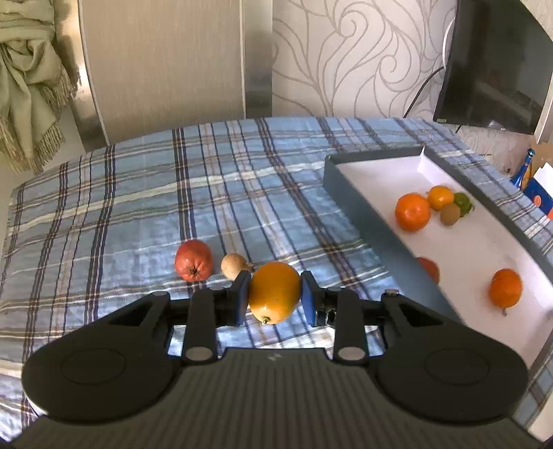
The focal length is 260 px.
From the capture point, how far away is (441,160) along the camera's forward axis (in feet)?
0.989

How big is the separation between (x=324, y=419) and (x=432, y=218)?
28.6 cm

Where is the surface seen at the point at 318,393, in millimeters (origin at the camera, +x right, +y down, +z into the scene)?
(10, 40, 48)

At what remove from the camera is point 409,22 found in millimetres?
438

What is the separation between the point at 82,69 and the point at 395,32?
67.6 cm

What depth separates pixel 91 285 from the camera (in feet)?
0.640

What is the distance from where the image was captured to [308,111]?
0.565 metres

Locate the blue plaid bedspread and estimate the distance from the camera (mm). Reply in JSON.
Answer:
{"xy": [138, 213], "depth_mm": 268}

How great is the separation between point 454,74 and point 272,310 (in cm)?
70.9

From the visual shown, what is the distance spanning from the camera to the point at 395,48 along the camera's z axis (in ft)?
1.599

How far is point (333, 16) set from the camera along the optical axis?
0.412m

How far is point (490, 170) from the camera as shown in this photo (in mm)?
372

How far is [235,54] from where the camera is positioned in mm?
389

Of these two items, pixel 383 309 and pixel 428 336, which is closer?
pixel 428 336

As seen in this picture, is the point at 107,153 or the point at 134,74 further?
the point at 134,74

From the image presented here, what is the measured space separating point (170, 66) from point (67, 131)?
23.9cm

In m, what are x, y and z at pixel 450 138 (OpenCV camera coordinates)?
(0.377, -0.170, 0.446)
